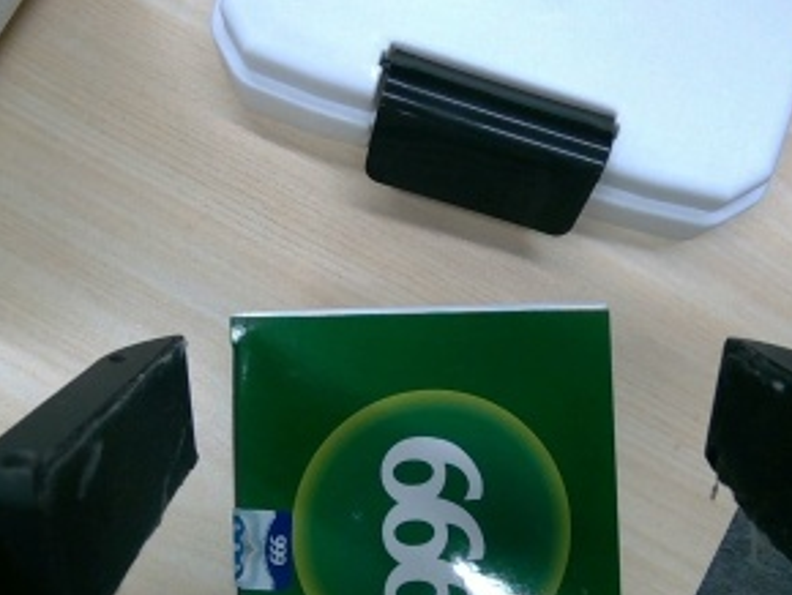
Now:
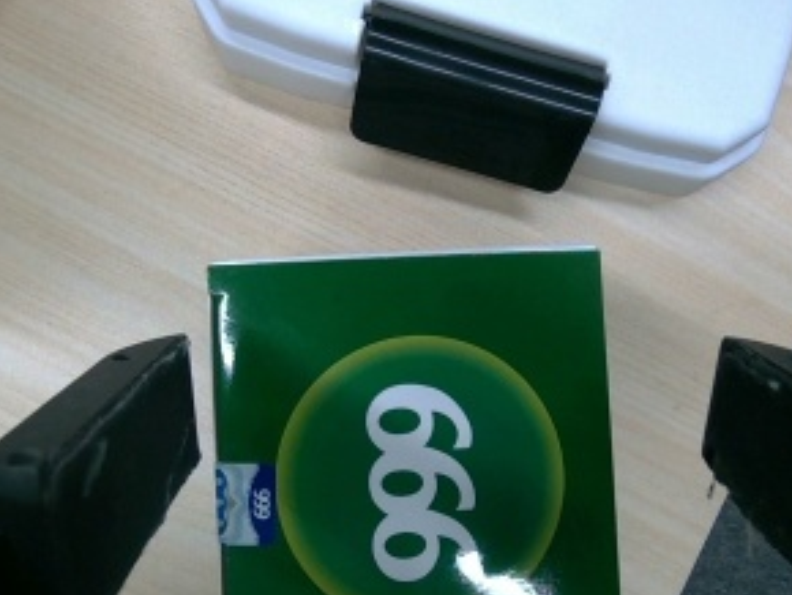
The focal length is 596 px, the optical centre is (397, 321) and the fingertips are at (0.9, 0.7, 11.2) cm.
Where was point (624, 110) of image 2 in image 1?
[632, 159]
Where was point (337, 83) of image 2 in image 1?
[353, 125]
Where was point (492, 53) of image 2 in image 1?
[507, 102]
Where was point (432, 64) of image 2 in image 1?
[448, 111]
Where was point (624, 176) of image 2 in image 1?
[630, 220]
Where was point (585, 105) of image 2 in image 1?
[595, 154]
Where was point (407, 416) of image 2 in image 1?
[421, 468]
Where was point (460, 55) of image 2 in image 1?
[475, 103]
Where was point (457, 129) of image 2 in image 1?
[470, 173]
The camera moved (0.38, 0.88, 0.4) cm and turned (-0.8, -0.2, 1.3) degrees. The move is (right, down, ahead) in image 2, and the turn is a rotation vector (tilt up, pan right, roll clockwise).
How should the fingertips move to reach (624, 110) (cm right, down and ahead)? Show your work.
Same point in image 1: (632, 159)
Lens distortion: small
Without the rotation = (632, 159) rotated by (0.8, 0.2, -1.3) degrees = (631, 144)
Shift in y = 144 - 110 = 34 px
Pixels from centre = 144 - 321 = -177 px
Depth = (focal length · move down - pixels from centre · move ahead) / shift = (596 · 0.88 - (-177) · 0.4) / 34 = (524.48 - (-70.8)) / 34 = 595.28 / 34 = 17.5 cm
Right of the camera = (x - centre x) · depth / focal length = (624 - 397) · 17.5 / 596 = 6.7 cm
Down from the camera = (y - centre y) · depth / focal length = (110 - 321) · 17.5 / 596 = -6.2 cm
From the fingertips = (right, down, depth) - fingertips = (6.7, -6.2, 17.5) - (0.9, 0.7, 11.2) = (5.8, -6.9, 6.3) cm
Between the fingers? no
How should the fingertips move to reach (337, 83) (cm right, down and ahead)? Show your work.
Same point in image 1: (353, 125)
Lens distortion: small
Without the rotation = (353, 125) rotated by (0.8, 0.2, -1.3) degrees = (350, 117)
Shift in y = 117 - 83 = 34 px
Pixels from centre = 117 - 321 = -204 px
Depth = (focal length · move down - pixels from centre · move ahead) / shift = (596 · 0.88 - (-204) · 0.4) / 34 = (524.48 - (-81.6)) / 34 = 606.08 / 34 = 17.8 cm
Right of the camera = (x - centre x) · depth / focal length = (337 - 397) · 17.8 / 596 = -1.8 cm
Down from the camera = (y - centre y) · depth / focal length = (83 - 321) · 17.8 / 596 = -7.1 cm
From the fingertips = (right, down, depth) - fingertips = (-1.8, -7.1, 17.8) - (0.9, 0.7, 11.2) = (-2.7, -7.8, 6.6) cm
Between the fingers? no
